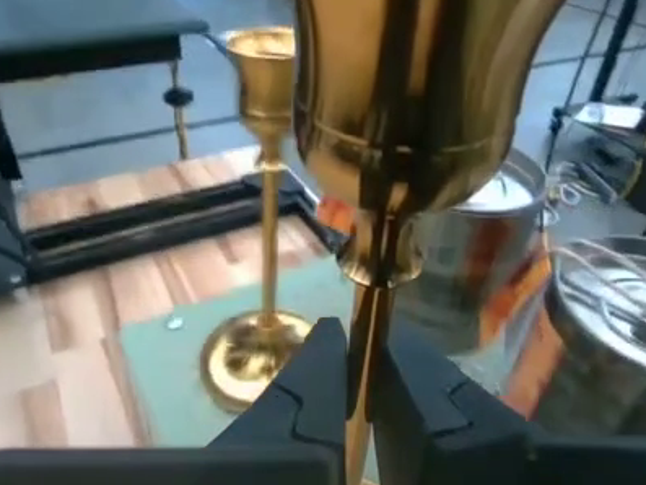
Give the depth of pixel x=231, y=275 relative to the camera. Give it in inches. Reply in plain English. Seen from the camera, pixel x=231, y=275 lies at a depth of 21.3 in.
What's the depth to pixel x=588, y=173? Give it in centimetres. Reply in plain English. Looking through the camera, pixel x=588, y=173 is about 246.1 cm away.
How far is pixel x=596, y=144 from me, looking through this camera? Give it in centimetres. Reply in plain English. The camera sees pixel x=596, y=144 at a depth of 272.2 cm.
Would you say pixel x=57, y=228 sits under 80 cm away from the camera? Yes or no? Yes
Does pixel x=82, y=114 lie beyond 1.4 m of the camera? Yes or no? Yes
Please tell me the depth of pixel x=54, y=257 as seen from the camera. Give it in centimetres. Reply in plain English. From the lens, pixel x=54, y=257 is about 52.1 cm away.
